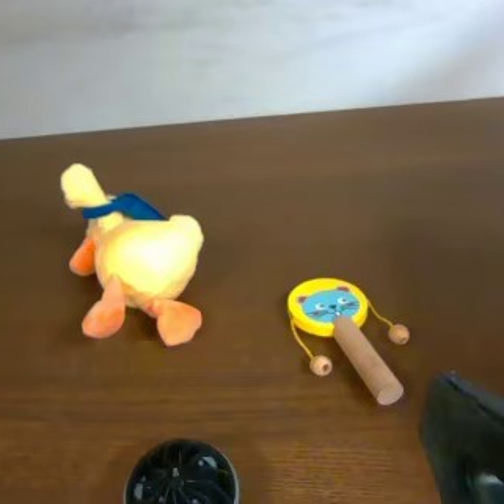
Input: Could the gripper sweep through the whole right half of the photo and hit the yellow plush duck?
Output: No.
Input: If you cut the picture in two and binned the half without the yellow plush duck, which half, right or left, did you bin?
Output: Right.
